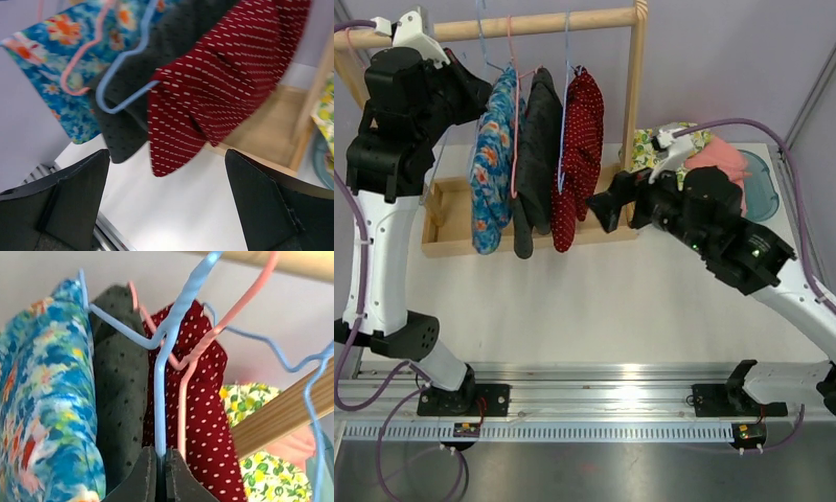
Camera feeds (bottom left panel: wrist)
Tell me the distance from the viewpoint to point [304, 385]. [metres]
0.397 metres
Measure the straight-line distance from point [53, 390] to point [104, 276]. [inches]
12.6 inches
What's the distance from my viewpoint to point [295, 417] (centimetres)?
40.5 centimetres
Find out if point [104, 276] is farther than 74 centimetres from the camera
no
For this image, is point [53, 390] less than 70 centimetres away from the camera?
yes
